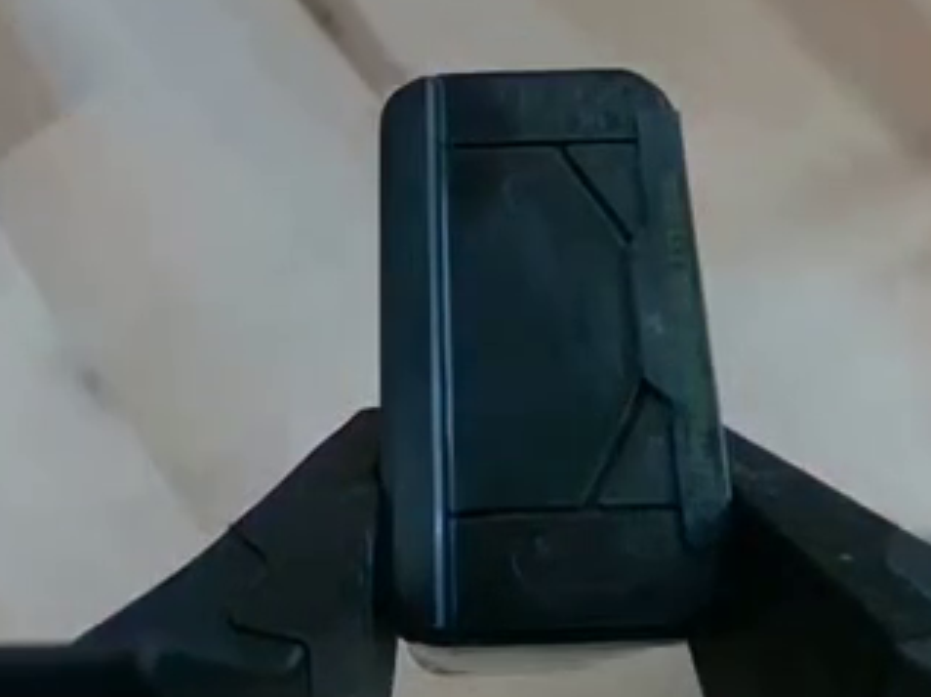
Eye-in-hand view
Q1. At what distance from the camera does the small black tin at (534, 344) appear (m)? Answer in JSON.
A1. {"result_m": 0.086}

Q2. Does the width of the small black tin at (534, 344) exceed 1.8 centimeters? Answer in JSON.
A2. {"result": true}

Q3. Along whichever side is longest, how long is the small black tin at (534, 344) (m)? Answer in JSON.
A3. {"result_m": 0.054}

